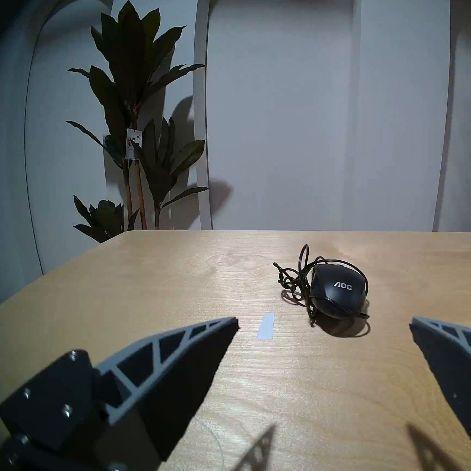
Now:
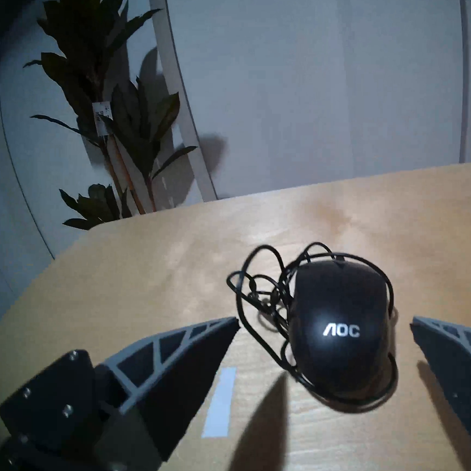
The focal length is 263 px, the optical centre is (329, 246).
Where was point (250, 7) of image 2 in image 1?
[277, 82]
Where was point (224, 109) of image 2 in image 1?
[238, 162]
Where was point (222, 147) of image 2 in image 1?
[228, 193]
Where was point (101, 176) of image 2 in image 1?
[113, 195]
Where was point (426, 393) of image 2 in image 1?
[387, 329]
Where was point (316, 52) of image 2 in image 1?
[324, 131]
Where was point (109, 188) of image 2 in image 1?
[120, 207]
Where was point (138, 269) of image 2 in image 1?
[186, 263]
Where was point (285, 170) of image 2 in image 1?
[281, 223]
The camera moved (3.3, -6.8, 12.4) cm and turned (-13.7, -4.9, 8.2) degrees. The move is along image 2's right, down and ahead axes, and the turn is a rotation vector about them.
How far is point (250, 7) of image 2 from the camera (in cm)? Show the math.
Match in image 1: (277, 82)
Lens distortion: too large to triangulate
Estimated depth ≈ 100.5 cm
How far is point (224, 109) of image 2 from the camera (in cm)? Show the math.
Match in image 1: (238, 162)
Lens distortion: too large to triangulate
Estimated depth ≈ 121.7 cm
